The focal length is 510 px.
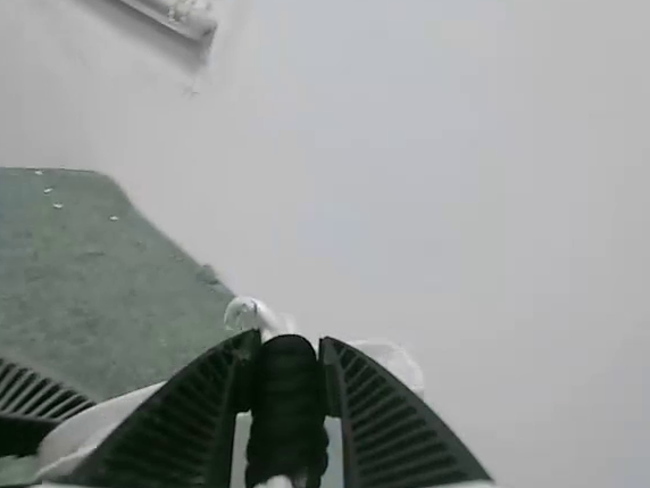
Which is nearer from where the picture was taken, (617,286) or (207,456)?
(207,456)

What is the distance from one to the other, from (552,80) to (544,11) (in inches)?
2.39

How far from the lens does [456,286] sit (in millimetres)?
526

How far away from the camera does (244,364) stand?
0.379 feet

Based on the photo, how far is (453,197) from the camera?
0.516 m

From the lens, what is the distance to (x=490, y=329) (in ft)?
1.704

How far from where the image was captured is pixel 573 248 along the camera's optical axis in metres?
0.474

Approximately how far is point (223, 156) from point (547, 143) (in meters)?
0.387

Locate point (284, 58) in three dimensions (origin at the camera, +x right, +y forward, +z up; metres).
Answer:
(-0.047, 0.601, 0.218)

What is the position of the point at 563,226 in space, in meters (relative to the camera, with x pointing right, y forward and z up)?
(0.221, 0.477, 0.016)

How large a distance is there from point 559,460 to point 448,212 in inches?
10.28

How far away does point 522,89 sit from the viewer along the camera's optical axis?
0.478m

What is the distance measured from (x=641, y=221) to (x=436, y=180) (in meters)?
0.183

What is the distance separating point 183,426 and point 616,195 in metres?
0.461

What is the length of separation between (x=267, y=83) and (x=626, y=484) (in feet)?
1.816

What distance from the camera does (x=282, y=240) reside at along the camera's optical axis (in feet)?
2.055

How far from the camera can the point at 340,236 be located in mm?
583

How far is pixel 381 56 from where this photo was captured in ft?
1.775

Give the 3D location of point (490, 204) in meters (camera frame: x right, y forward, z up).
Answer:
(0.161, 0.499, 0.039)

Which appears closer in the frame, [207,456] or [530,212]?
[207,456]

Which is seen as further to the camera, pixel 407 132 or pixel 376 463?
pixel 407 132
